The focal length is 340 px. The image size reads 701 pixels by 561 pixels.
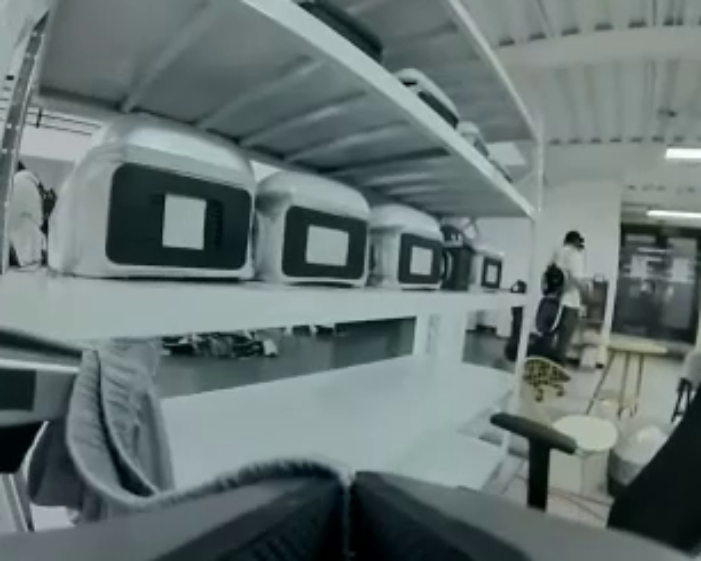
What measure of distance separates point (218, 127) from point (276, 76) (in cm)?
35.0

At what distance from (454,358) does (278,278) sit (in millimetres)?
1685

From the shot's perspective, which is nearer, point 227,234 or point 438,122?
point 227,234

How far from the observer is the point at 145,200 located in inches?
17.81

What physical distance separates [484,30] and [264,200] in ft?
8.319

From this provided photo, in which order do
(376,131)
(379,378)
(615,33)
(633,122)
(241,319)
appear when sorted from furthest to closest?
1. (633,122)
2. (615,33)
3. (379,378)
4. (376,131)
5. (241,319)

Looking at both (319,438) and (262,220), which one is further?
(319,438)

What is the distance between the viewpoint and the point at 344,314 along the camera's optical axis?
0.566m

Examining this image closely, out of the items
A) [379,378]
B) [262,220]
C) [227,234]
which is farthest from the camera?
[379,378]

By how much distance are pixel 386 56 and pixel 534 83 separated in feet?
7.541

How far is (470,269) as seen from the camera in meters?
1.432

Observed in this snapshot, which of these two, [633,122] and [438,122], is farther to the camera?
[633,122]

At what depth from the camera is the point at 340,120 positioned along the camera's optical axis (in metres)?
0.821

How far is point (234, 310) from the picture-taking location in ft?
1.349

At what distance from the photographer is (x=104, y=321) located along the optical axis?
0.977ft

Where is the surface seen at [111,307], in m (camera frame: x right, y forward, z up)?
(-0.238, 0.303, -0.025)

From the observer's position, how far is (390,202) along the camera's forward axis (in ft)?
5.246

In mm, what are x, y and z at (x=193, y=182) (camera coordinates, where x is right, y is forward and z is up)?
(-244, 505, 155)

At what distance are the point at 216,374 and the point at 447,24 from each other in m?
2.495

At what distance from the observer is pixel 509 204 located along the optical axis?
4.596 feet

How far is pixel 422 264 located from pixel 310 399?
1.844 feet

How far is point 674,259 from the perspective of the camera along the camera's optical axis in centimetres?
376.9

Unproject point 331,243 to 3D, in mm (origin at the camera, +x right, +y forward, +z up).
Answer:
(-43, 756, 81)
